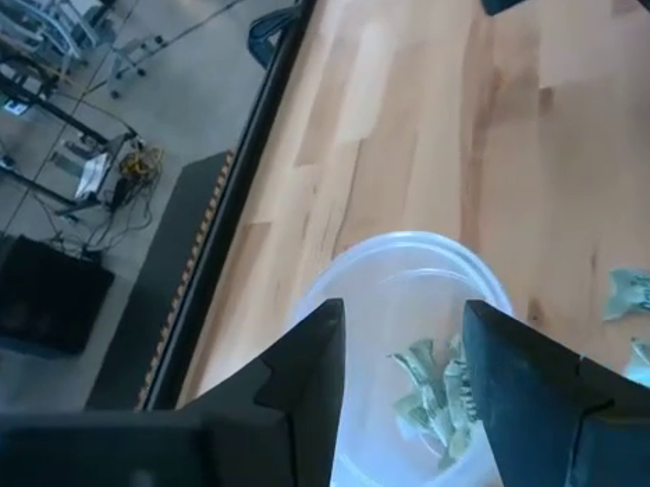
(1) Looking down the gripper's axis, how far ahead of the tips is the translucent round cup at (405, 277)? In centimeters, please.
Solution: That'd be 9.0 centimeters.
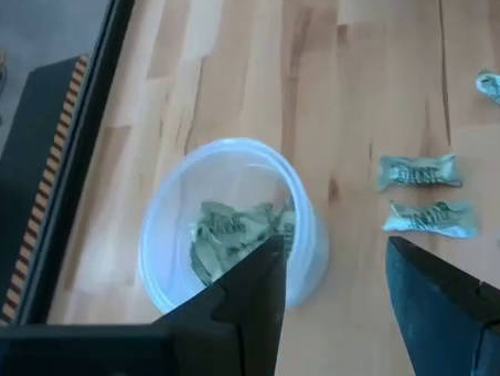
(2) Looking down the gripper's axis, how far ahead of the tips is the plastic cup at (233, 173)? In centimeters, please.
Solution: That'd be 11.6 centimeters.
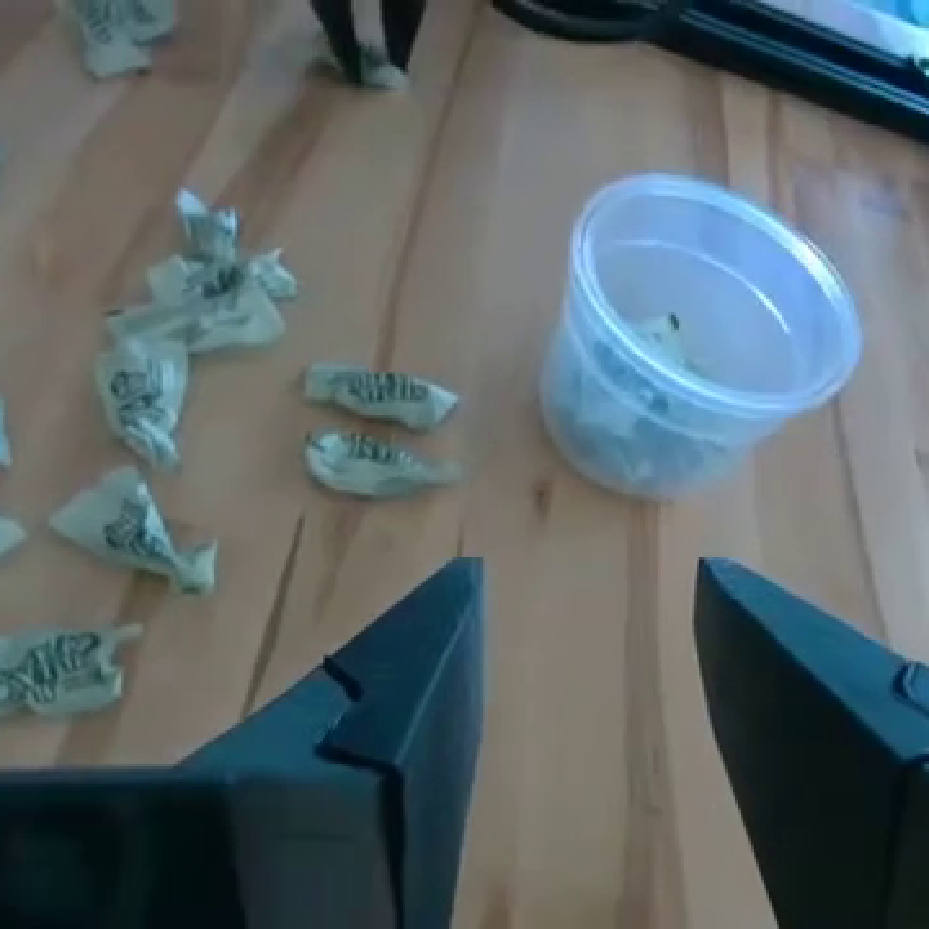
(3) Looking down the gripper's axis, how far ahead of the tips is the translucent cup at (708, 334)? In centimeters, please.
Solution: That'd be 24.4 centimeters.
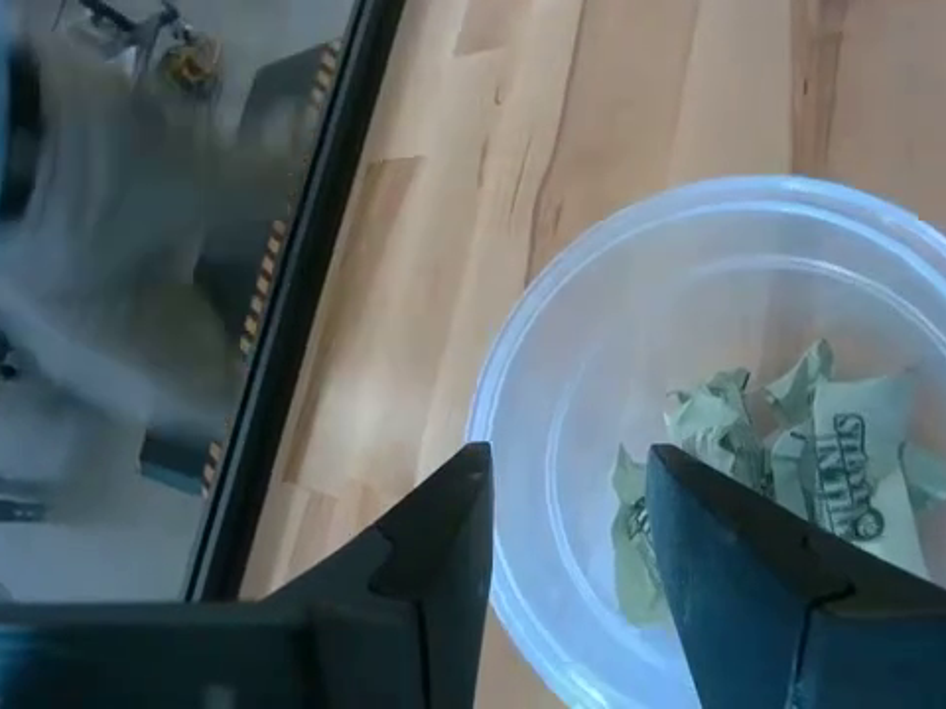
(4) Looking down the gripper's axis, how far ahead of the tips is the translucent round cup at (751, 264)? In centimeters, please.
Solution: That'd be 4.4 centimeters.
